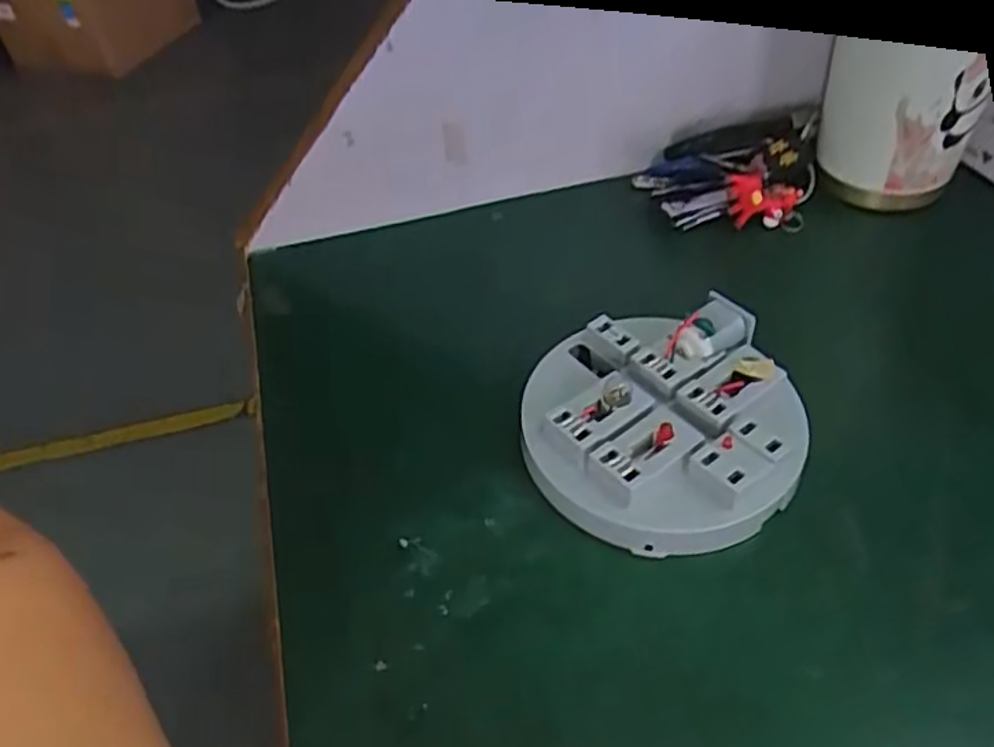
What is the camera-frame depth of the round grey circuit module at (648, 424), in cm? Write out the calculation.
Opposite edges: (520, 427), (810, 427)
Actual span across the line of sight ≈ 10.8 cm
Span in the image = 810 - 520 = 290 px
Focal length ≈ 790 px
Distance from the camera = focal length * actual span / span in the image = 790 * 10.8 / 290 = 29.4 cm
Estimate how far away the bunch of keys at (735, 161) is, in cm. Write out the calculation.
Opposite edges: (631, 178), (816, 177)
Actual span across the line of sight ≈ 9.4 cm
Span in the image = sqrt((816 - 631)^2 + (178 - 177)^2) = 185 px
Distance from the camera = focal length * actual span / span in the image = 790 * 9.4 / 185 = 40.1 cm
